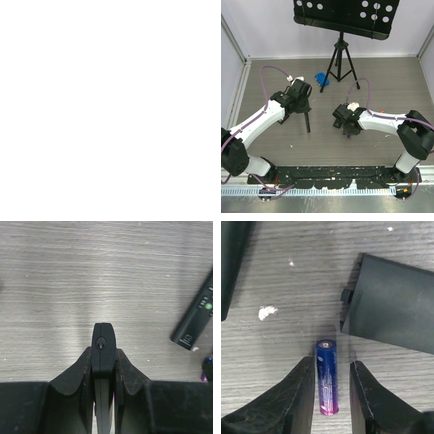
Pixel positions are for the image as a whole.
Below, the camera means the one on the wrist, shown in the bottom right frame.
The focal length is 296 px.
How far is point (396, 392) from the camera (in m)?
0.165
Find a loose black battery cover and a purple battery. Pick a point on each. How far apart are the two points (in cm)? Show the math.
Loose black battery cover: pixel (408, 304), depth ≈ 13.2 cm
Purple battery: pixel (327, 387), depth ≈ 15.4 cm
Gap in the image plane ≈ 5.5 cm
Depth gap = 15.4 − 13.2 = 2.2 cm
Total distance = √(gap in the image plane² + depth gap²) = √(5.5² + 2.2²) = 5.9 cm
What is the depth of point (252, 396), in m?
0.166
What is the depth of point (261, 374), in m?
0.159
